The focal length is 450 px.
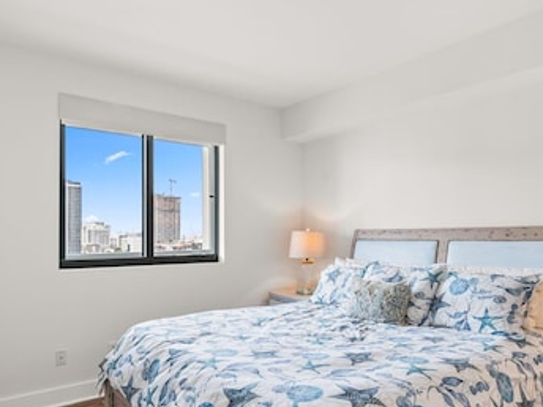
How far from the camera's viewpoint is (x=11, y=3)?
2.68 meters

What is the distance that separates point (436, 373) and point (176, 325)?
1442mm

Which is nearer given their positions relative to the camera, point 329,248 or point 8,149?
point 8,149

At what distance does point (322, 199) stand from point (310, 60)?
1.49 m

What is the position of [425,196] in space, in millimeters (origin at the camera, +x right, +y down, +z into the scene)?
(1234, -44, 3602)

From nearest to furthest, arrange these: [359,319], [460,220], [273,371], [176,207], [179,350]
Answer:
[273,371] → [179,350] → [359,319] → [460,220] → [176,207]

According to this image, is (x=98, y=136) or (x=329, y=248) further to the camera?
(x=329, y=248)

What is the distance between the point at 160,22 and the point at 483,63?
2.04 m

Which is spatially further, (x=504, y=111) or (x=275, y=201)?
(x=275, y=201)

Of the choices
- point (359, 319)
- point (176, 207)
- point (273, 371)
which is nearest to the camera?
point (273, 371)

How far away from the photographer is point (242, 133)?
4337 mm

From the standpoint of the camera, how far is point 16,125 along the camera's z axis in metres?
3.19

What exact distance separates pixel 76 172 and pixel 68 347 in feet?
4.34

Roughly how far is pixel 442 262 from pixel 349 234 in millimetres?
1082

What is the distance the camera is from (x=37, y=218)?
3.21 meters

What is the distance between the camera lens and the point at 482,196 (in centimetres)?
323

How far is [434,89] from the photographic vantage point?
10.6 ft

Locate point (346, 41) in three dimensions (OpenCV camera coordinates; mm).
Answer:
(503, -1058, 3115)

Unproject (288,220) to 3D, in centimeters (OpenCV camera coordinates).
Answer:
(17, 19, 460)

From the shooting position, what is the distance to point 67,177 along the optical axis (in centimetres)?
349

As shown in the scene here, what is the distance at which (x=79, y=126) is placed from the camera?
11.5 ft

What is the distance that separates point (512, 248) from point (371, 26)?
1.69 m

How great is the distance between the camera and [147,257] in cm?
378
